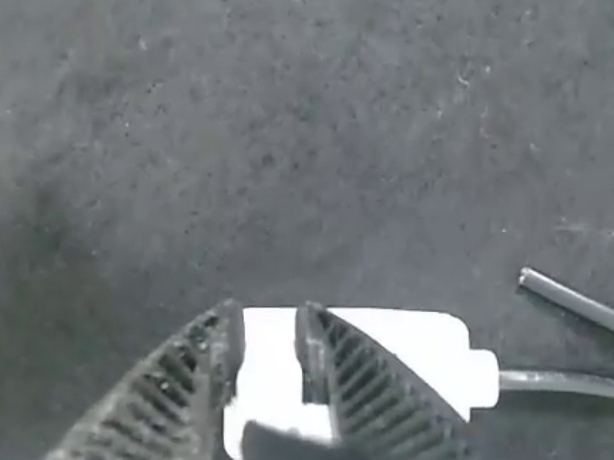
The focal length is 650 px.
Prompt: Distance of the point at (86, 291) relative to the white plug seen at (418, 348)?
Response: Approx. 0.074 metres.

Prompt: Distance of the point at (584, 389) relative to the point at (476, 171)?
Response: Approx. 0.056 metres.

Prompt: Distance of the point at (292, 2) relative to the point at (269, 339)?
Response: Approx. 0.075 metres.

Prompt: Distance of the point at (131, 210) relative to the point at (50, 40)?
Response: Approx. 0.041 metres.

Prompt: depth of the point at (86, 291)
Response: Approx. 0.144 metres.

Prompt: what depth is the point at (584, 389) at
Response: Approx. 0.148 metres.

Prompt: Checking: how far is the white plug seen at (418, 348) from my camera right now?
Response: Approx. 0.141 metres.

